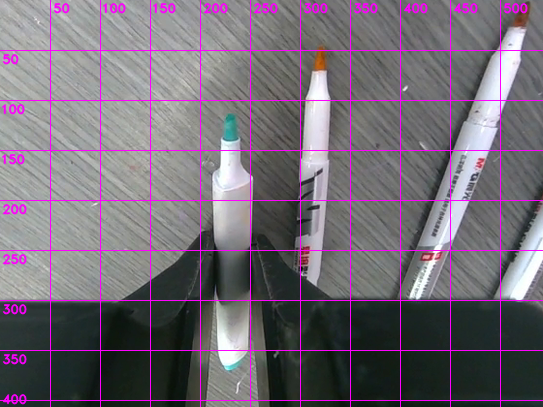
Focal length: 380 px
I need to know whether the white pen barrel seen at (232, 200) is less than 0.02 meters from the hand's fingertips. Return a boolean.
False
